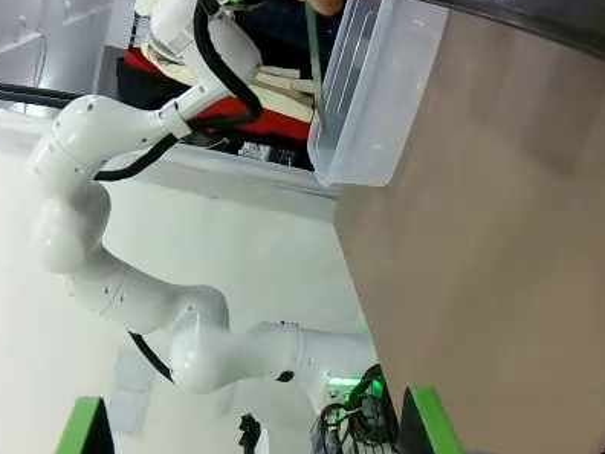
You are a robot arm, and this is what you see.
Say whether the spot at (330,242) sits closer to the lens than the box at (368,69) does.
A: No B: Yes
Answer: A
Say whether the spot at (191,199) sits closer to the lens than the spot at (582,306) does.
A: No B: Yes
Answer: A
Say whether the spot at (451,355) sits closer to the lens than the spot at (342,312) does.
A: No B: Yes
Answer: B
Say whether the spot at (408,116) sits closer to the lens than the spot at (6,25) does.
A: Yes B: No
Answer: A
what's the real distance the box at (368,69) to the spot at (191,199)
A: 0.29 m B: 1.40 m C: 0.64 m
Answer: B
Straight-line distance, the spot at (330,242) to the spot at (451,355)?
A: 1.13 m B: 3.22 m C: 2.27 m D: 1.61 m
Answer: D
